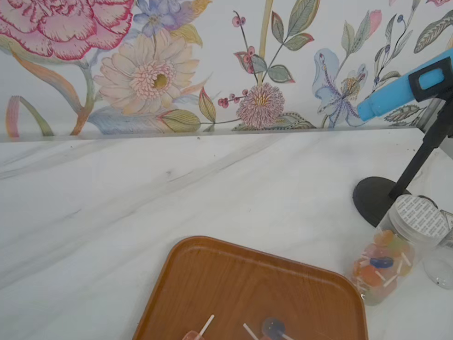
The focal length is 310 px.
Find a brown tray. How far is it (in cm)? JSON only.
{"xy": [230, 281], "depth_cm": 33.4}
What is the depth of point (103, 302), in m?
0.290
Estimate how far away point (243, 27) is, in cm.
44.8
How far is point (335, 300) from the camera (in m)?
0.352
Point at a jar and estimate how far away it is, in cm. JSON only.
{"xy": [412, 227], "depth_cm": 28.3}
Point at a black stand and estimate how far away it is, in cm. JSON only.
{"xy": [375, 193], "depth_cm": 48.3}
